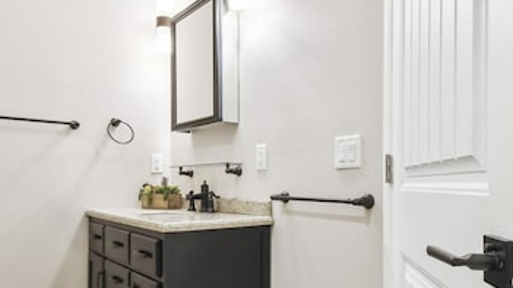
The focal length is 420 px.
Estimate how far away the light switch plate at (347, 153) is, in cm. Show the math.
Endpoints: (347, 134), (347, 169)
Real size ~ 12.1 cm
Apparent size = 169 - 134 = 35 px
Distance from the camera = focal length * real size / apparent size = 420 * 12.1 / 35 = 145.2 cm
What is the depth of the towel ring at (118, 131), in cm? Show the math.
Endpoints: (105, 131), (135, 131)
Real size ~ 16.9 cm
Apparent size = 135 - 105 = 30 px
Distance from the camera = focal length * real size / apparent size = 420 * 16.9 / 30 = 236.6 cm
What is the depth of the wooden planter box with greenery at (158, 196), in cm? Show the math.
Endpoints: (138, 196), (183, 197)
Real size ~ 25.4 cm
Apparent size = sqrt((183 - 138)**2 + (197 - 196)**2) = 45 px
Distance from the camera = focal length * real size / apparent size = 420 * 25.4 / 45 = 237.1 cm
